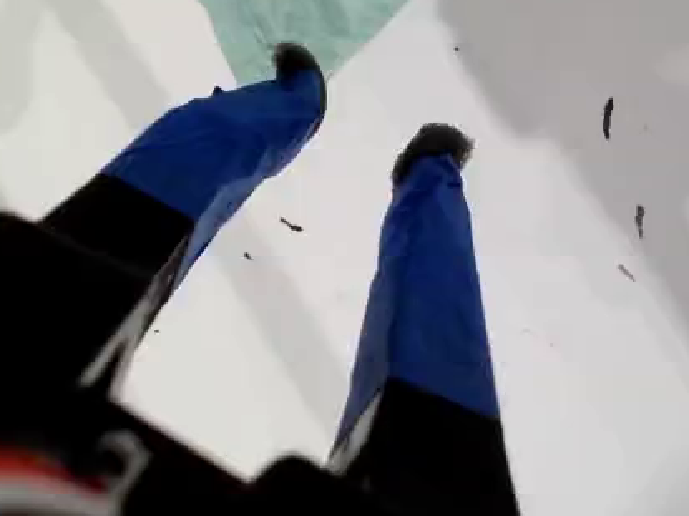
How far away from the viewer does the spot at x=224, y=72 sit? 0.30 m
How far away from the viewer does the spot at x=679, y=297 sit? 0.22 m
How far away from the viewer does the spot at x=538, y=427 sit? 0.28 m
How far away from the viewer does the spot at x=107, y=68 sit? 0.34 m
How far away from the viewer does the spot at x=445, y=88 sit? 0.24 m
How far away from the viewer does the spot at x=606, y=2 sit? 0.20 m
